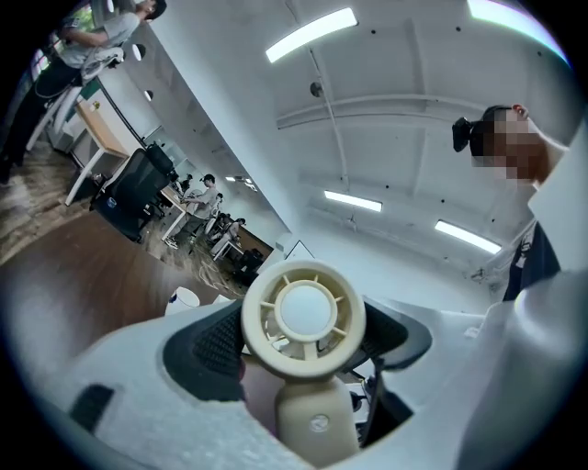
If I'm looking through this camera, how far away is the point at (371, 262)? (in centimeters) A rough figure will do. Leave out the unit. 307
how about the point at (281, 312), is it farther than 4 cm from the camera yes
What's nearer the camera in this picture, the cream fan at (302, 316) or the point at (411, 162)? cream fan at (302, 316)
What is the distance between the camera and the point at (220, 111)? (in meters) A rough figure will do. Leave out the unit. 1.82
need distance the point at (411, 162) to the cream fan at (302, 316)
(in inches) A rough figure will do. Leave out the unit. 110
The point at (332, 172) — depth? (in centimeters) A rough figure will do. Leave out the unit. 305
